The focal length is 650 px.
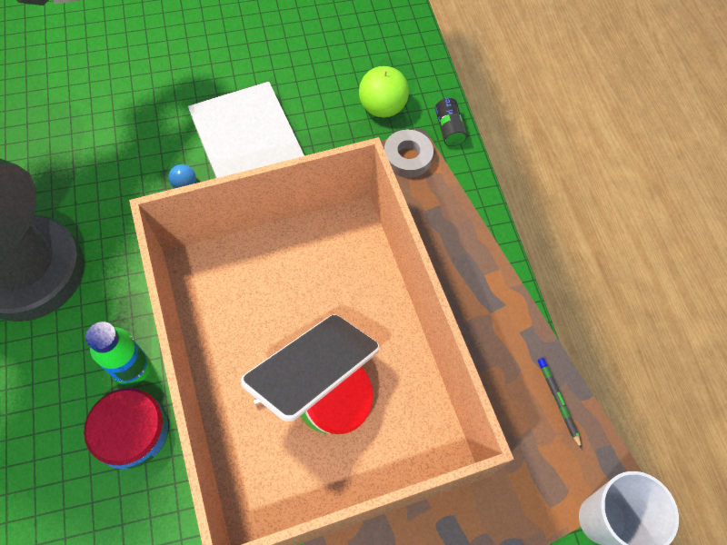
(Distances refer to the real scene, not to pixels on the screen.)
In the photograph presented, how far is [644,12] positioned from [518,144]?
0.748 metres

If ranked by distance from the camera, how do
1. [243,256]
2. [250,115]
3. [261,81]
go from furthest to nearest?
[261,81] → [250,115] → [243,256]

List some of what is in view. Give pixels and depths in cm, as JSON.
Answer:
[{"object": "battery", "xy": [451, 122], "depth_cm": 90.8}, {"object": "bottle", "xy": [117, 353], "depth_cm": 68.8}, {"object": "phone", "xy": [309, 367], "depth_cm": 69.4}, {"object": "ball", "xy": [182, 176], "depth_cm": 85.3}]

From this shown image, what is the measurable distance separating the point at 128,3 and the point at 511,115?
126.8 centimetres

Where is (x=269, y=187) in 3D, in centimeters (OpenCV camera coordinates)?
(-11.5, -10.3, 78.8)

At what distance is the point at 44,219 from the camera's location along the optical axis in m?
0.816

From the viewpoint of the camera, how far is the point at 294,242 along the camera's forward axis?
85.0 centimetres

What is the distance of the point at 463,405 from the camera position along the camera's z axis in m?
0.715

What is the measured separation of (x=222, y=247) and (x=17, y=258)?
0.236 metres

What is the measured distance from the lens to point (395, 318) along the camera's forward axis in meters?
0.809

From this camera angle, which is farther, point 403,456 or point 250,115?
point 250,115

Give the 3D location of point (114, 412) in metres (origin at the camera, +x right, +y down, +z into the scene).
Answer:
(-0.275, 0.155, 0.715)

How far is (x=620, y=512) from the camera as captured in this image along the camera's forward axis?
718 millimetres

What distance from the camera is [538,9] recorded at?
218.7 cm

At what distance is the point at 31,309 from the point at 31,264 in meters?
0.056

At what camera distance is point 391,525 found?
2.322 ft

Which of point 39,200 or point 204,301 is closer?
point 204,301

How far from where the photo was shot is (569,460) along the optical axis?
2.441 ft
